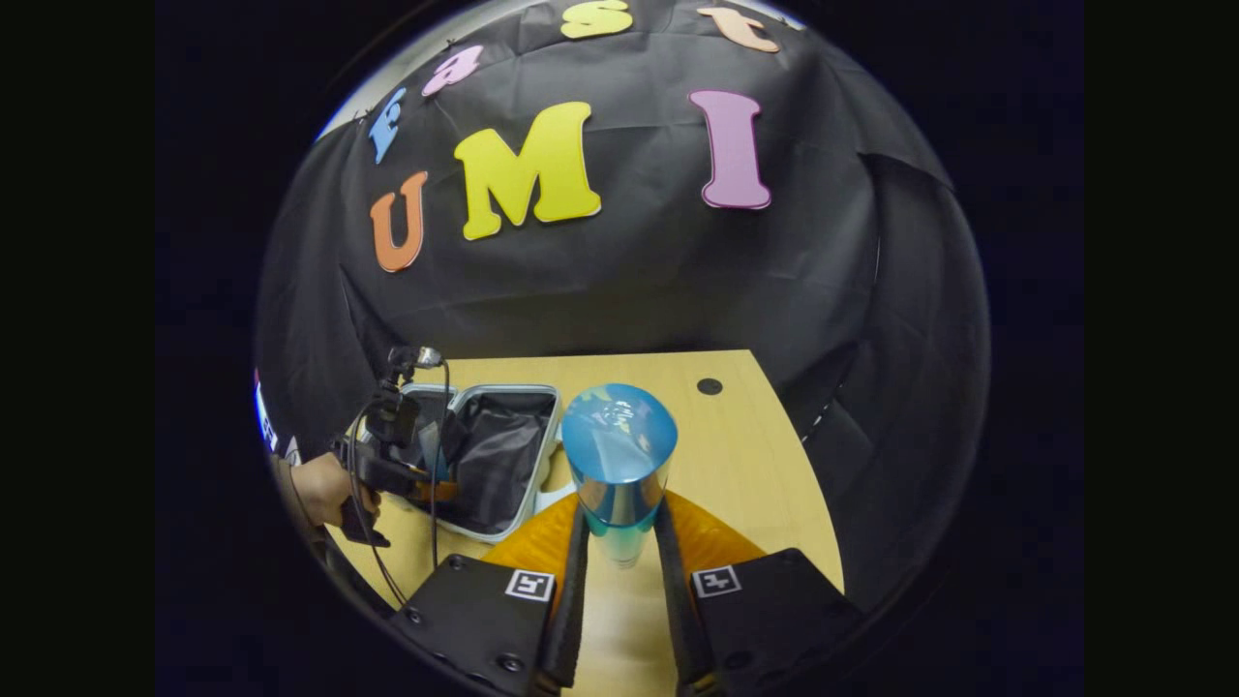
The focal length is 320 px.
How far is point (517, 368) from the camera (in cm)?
79.5
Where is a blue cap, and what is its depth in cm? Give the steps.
Location: (621, 434)
Opposite edges: (570, 468), (677, 437)
Size in the image = sqrt((677 - 570)**2 + (468 - 437)**2) = 111 px
Physical size ~ 3.1 cm
Depth = focal length * physical size / size in the image = 320 * 3.1 / 111 = 8.9 cm
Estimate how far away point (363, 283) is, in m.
0.75
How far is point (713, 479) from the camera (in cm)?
46.4
